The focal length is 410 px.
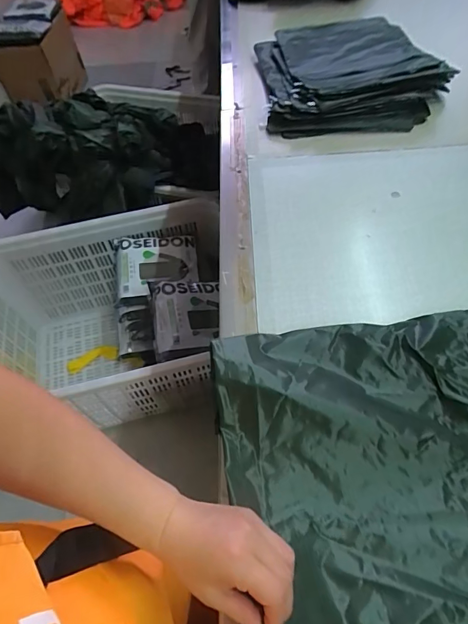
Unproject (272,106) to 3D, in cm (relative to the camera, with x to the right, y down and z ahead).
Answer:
(7.3, -39.4, 78.1)

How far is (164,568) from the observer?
1.276ft

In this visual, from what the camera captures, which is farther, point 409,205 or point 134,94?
point 134,94

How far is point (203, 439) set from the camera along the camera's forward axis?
123.9cm

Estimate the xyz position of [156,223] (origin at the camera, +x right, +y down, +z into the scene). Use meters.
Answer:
(-0.245, -0.280, 1.294)

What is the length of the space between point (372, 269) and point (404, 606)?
388mm

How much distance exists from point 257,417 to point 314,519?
0.109 m

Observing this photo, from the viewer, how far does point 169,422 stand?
124.6 cm

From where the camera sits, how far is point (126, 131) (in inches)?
51.02

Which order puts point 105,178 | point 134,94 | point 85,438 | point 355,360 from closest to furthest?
1. point 85,438
2. point 355,360
3. point 105,178
4. point 134,94

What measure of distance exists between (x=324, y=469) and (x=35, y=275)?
120.7 cm

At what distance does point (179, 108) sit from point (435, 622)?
5.715 feet

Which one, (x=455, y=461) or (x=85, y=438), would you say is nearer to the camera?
(x=85, y=438)

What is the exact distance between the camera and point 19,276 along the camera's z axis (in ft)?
4.278

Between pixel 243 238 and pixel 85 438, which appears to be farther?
pixel 243 238

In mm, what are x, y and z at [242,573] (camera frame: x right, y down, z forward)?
(6, 186, 288)

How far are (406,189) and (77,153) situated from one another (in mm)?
987

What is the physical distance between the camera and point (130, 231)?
4.238ft

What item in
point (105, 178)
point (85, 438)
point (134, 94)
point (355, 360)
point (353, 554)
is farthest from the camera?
point (134, 94)

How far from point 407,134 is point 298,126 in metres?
0.205

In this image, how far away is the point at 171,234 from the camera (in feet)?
4.347

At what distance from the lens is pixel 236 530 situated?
30.8cm

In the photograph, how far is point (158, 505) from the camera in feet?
1.067
